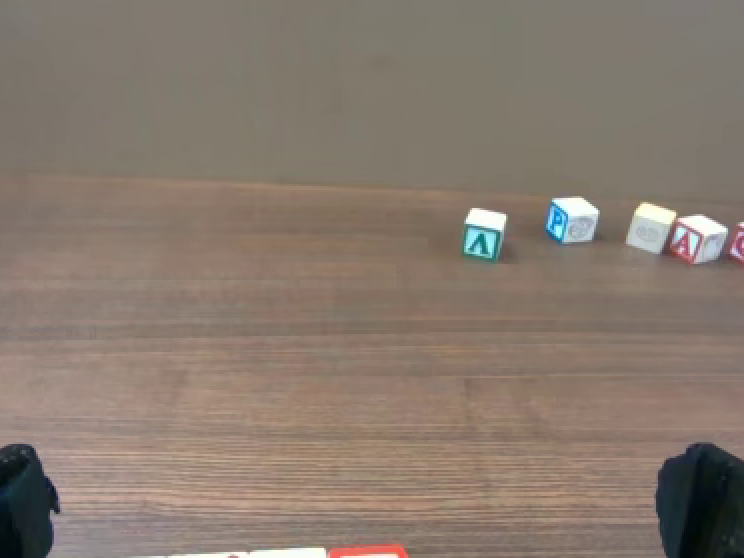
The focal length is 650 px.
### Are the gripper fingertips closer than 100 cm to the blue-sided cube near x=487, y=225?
yes

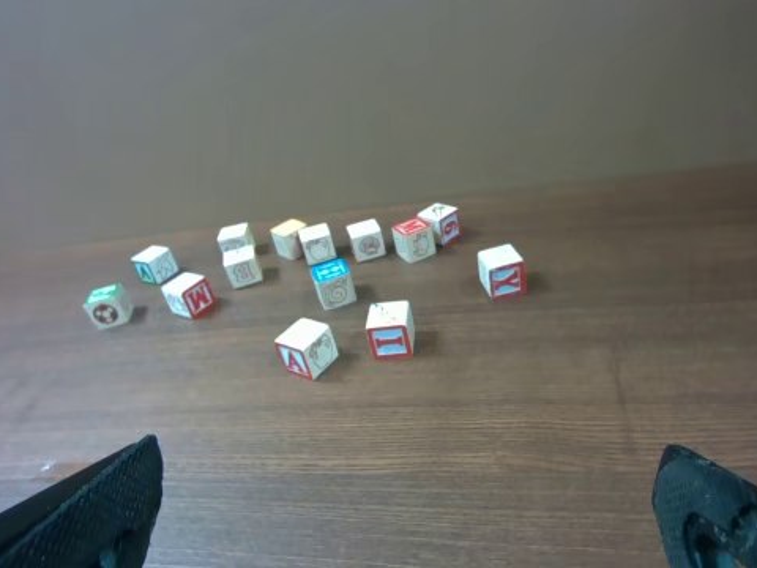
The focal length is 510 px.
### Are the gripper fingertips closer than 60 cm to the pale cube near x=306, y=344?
yes

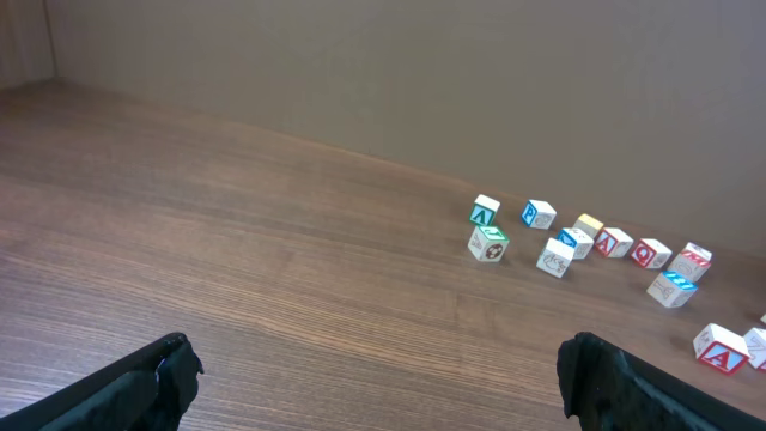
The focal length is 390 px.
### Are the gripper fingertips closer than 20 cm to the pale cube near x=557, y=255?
no

